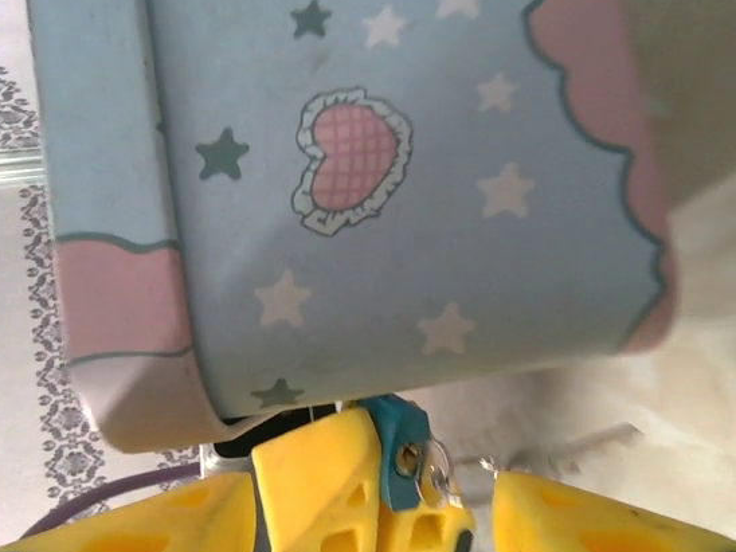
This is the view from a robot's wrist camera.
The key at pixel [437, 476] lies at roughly 12.7 cm from the camera.
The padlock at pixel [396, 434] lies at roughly 12.2 cm from the camera.
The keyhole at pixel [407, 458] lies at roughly 12.4 cm from the camera.
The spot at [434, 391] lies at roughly 29.7 cm from the camera.
